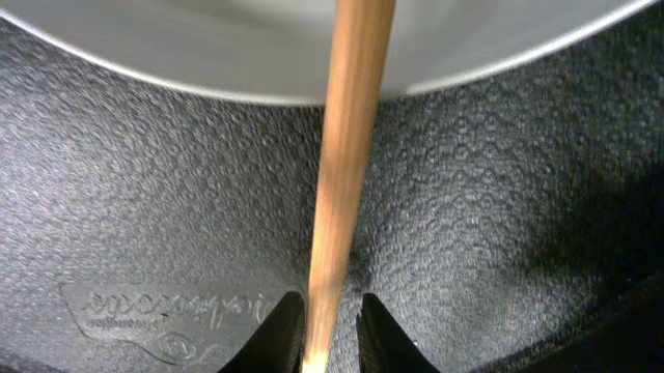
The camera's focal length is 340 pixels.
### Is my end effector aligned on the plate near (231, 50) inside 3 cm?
No

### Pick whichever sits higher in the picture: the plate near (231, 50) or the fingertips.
The plate near (231, 50)

